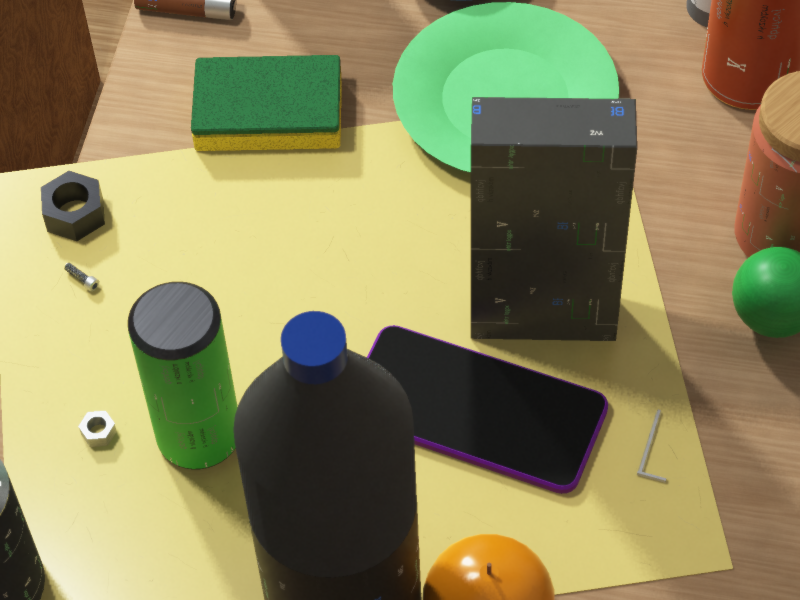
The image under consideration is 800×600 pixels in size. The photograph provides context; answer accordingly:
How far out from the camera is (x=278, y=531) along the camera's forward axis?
101.0 centimetres

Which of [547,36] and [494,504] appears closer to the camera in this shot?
[494,504]

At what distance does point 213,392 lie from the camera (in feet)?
3.889

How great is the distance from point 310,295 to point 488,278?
0.138m

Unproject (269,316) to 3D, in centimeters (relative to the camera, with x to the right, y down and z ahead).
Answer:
(-8.4, 1.1, 131.2)

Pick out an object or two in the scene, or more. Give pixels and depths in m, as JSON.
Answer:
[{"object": "box", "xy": [550, 216], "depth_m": 1.186}, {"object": "phone", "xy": [493, 409], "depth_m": 1.259}]

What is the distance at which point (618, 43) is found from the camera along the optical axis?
1.434m

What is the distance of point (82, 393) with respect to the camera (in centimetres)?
128.4

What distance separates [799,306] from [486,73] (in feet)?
0.965

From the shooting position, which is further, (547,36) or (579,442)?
(547,36)

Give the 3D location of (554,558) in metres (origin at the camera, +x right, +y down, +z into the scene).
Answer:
(0.092, 0.153, 1.211)

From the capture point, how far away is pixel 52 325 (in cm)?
131.3

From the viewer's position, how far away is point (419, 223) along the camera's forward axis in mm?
1350

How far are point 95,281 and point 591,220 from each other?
0.338 meters

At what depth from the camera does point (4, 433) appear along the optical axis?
126.9cm

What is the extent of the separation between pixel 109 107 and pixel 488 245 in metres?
0.340

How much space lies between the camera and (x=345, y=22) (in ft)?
4.762

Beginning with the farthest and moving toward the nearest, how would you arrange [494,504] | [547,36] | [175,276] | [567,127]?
1. [547,36]
2. [175,276]
3. [494,504]
4. [567,127]
